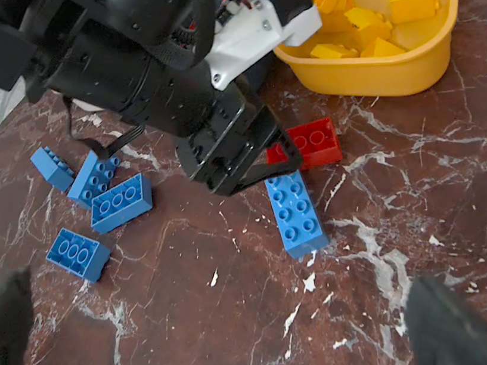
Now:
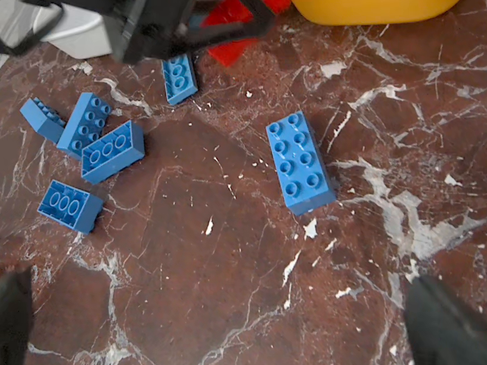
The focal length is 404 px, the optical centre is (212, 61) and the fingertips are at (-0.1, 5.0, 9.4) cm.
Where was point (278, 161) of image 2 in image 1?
[277, 210]
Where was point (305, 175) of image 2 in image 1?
[301, 220]
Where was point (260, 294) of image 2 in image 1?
[263, 344]
